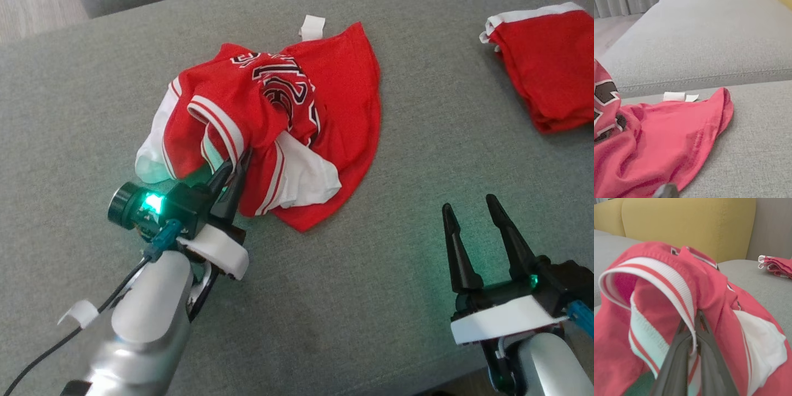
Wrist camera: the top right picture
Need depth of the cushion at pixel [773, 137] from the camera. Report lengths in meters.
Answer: I'd estimate 0.274 meters.
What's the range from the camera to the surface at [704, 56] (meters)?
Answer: Roughly 0.641 meters.
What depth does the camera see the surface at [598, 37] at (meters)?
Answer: About 2.802 meters from the camera.
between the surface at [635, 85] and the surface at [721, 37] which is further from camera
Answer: The surface at [721, 37] lies farther out.
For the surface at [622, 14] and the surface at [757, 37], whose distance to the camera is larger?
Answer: Farther: the surface at [622, 14]
